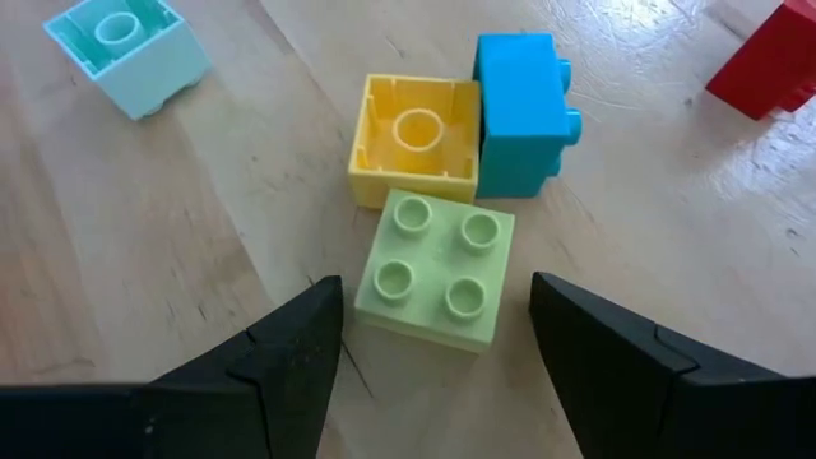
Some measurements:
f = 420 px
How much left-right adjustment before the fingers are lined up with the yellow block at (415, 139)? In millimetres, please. Left 8 millimetres
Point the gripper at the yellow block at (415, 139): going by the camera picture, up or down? Up
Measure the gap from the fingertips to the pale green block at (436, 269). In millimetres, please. 17 millimetres
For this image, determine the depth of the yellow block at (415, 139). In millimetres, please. 113 millimetres
